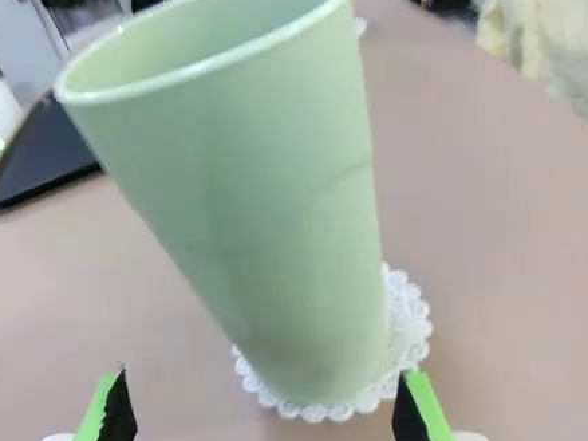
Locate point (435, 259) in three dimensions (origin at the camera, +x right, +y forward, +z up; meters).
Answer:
(0.074, 0.245, -0.020)

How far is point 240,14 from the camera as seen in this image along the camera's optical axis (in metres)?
0.16

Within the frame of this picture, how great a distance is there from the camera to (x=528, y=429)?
0.542 feet

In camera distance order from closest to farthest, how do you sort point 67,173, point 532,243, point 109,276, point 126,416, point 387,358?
point 126,416, point 387,358, point 532,243, point 109,276, point 67,173

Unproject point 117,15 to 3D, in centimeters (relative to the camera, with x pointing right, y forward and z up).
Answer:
(-150.0, 378.5, 180.8)

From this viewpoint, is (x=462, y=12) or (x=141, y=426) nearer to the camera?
(x=141, y=426)

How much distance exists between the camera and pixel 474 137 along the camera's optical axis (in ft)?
1.03

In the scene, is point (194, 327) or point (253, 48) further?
point (194, 327)

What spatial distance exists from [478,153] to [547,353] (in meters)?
0.15

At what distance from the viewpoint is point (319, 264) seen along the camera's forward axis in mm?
141

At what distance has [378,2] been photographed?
58.9 centimetres

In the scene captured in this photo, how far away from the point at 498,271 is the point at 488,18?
2.189ft

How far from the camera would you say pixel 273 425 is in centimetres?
19.7

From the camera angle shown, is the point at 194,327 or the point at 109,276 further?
the point at 109,276

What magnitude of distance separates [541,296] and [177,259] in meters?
0.17

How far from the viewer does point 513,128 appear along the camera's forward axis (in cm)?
31.3

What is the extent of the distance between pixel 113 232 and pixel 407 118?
0.23 meters

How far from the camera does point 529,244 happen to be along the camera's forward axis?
0.767 ft

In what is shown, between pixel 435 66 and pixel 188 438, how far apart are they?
0.36 metres

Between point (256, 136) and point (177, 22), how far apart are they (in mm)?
75

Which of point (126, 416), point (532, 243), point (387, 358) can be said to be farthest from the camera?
point (532, 243)

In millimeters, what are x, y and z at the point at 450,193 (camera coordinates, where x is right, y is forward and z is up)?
(93, 278, 16)

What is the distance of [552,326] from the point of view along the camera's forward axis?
195 millimetres
